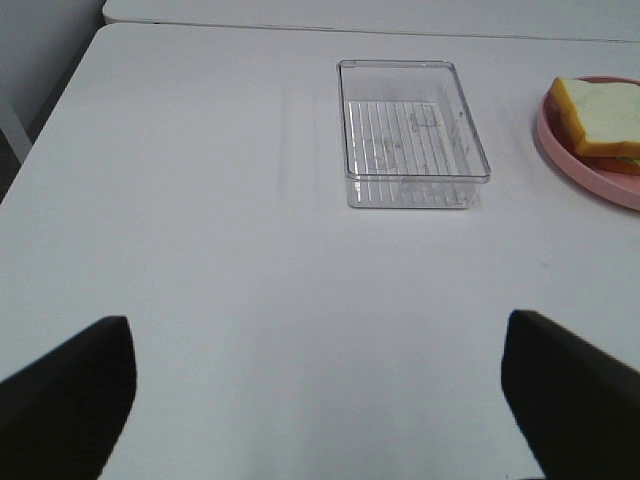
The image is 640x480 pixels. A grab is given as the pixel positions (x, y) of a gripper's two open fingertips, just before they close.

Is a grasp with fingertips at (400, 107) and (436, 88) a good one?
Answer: No

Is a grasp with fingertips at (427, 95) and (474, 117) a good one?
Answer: No

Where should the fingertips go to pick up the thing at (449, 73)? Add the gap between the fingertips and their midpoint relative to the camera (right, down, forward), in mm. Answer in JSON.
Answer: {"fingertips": [[432, 116], [468, 96]], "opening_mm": 61, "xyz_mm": [150, -126, 561]}

